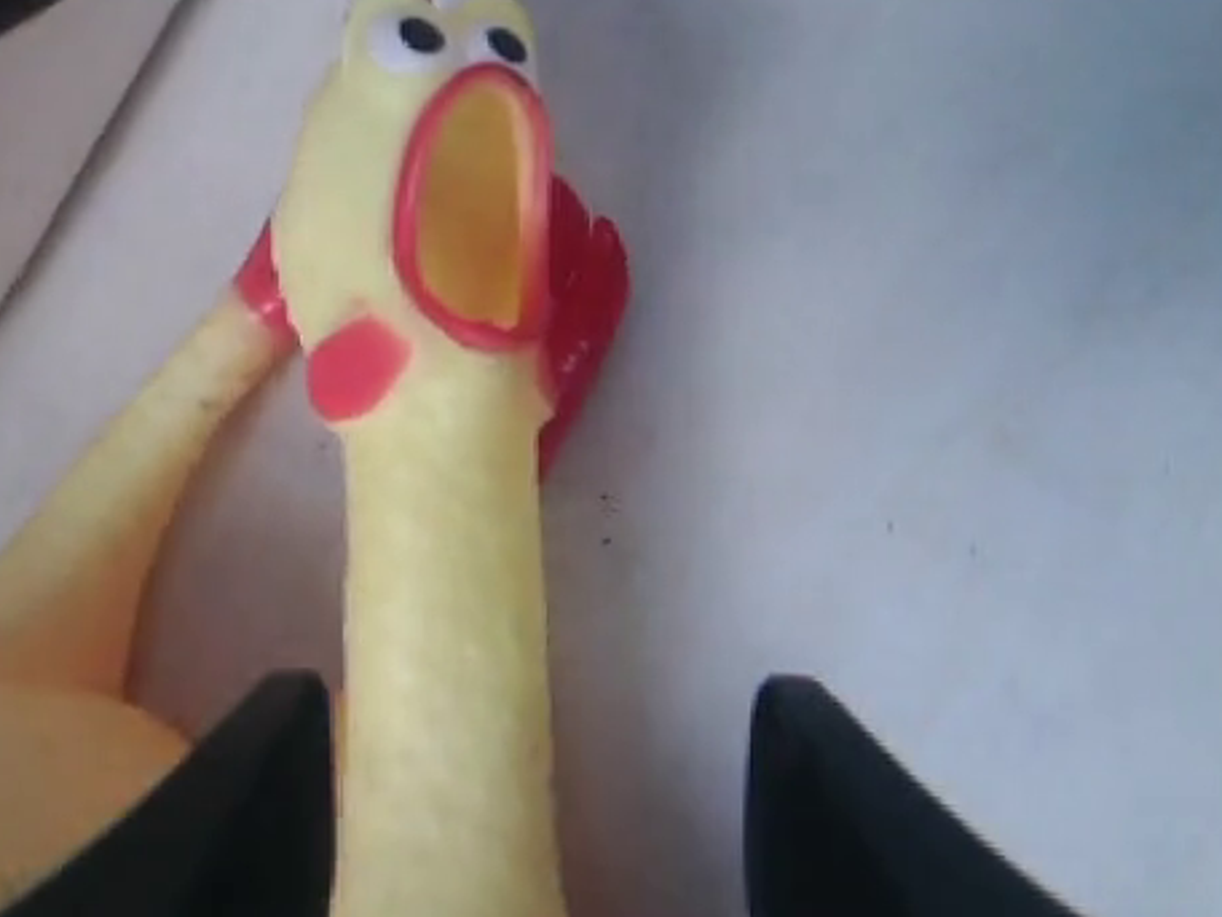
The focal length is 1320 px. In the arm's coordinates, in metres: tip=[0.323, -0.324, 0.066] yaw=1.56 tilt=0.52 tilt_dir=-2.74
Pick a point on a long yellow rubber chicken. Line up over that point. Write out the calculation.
Long yellow rubber chicken: pixel (411, 226)
Where the gripper would land: (658, 690)
Error right in the image ≈ -0.024 m
Error up in the image ≈ 0.059 m
Image right, in the arm's axes = (cos(yaw), sin(yaw)) = (cos(1.56), sin(1.56)) = (0.011, 1.000)
Image up, in the arm's axes = (-sin(yaw), cos(yaw)) = (-1.000, 0.011)
Move = error right × image right + error up × image up = -0.024 × (0.011, 1.000) + 0.059 × (-1.000, 0.011) = (-0.059, -0.023) m
Target = tip + move = (0.323, -0.324) + (-0.059, -0.023) = (0.264, -0.347) m
Distance to move = √((-0.059)² + (-0.023)²) = 0.063 m
Lined up before moving (within 0.02 m)? 0.063 ≥ 0.02, so no
